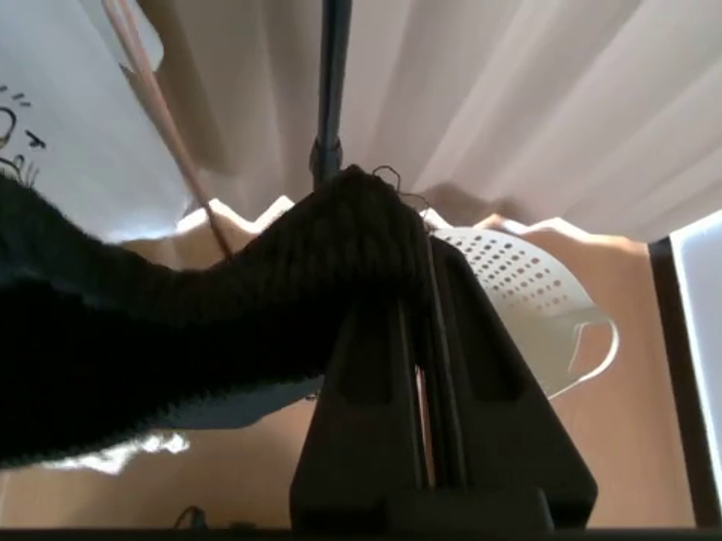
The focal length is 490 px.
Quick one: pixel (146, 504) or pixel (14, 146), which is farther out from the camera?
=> Between pixel (14, 146) and pixel (146, 504), the object deeper in the scene is pixel (146, 504).
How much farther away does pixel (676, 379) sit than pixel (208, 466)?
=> Measured from the camera, pixel (676, 379) sits behind pixel (208, 466) by 192 millimeters.
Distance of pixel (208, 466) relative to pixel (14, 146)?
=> A straight line from pixel (14, 146) to pixel (208, 466) would be 836 millimeters long.
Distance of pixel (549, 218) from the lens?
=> The camera's distance to pixel (549, 218) comes out to 1393 millimeters.
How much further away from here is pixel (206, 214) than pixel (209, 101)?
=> With pixel (209, 101) set to zero depth, pixel (206, 214) sits at 542 millimeters.
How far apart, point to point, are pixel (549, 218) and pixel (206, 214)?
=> The segment joining pixel (549, 218) and pixel (206, 214) has a length of 952 millimeters.
